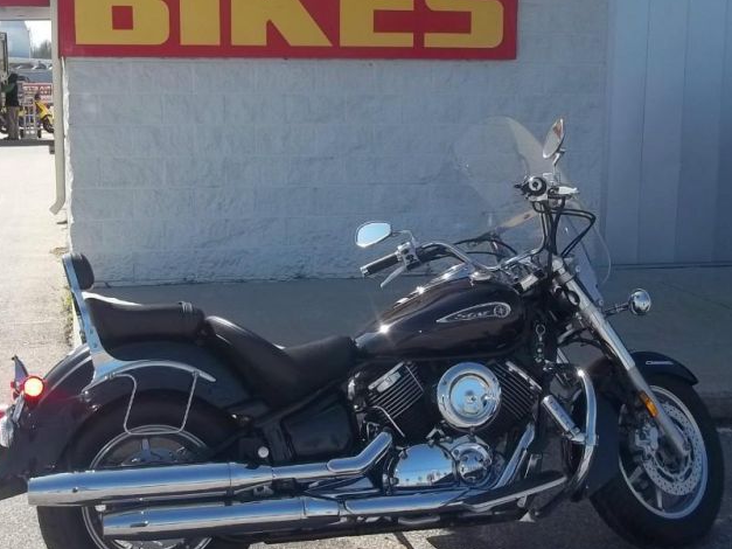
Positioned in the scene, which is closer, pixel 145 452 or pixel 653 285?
pixel 145 452

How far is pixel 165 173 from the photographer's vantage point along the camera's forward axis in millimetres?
8990

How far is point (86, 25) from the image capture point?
28.3 feet

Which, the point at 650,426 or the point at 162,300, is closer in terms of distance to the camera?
the point at 650,426

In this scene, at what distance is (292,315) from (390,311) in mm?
3697

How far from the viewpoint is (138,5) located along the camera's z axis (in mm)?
8702

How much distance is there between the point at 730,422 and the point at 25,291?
5687mm

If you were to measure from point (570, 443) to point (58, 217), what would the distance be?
1013 cm

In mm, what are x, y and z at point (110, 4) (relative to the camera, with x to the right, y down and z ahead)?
(-1925, -2035, 8646)

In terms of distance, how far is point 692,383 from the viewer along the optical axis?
475 centimetres

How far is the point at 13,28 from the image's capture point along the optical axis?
142ft

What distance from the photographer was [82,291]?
158 inches

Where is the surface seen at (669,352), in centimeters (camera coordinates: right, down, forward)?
(191, 49, 736)

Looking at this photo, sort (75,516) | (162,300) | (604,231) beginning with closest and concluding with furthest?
(75,516)
(162,300)
(604,231)

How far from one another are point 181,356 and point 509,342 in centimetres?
121

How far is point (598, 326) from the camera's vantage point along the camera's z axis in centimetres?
437

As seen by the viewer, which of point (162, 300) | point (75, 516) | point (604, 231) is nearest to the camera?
point (75, 516)

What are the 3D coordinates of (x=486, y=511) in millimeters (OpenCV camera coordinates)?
(432, 851, 4183)

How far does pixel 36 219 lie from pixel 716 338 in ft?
28.7

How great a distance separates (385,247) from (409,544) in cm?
430

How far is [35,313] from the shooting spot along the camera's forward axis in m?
8.64

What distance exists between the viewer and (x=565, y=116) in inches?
380

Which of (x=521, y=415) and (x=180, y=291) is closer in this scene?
(x=521, y=415)
